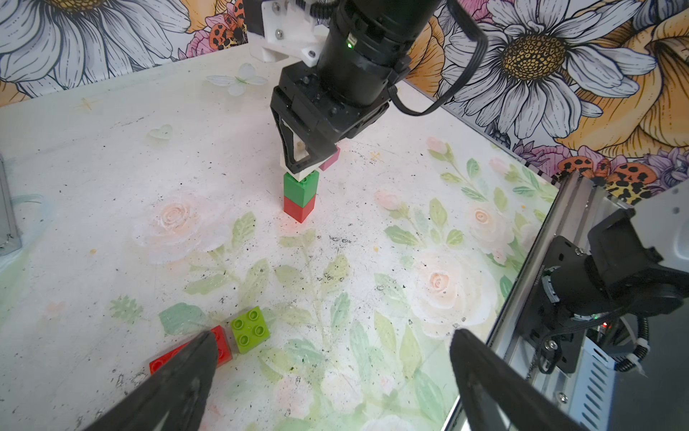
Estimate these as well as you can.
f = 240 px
1. What is the remaining forward travel for the fingers to reach the lime brick at (250, 329)? Write numbers in words.
ten centimetres
2. fingers to the dark green brick at (299, 189) how far
Write numbers in words.
twenty-two centimetres
3. In which direction and by how much should the end effector translate sideways to align with the lime brick at (250, 329)? Write numbers in words.
nine centimetres to the left
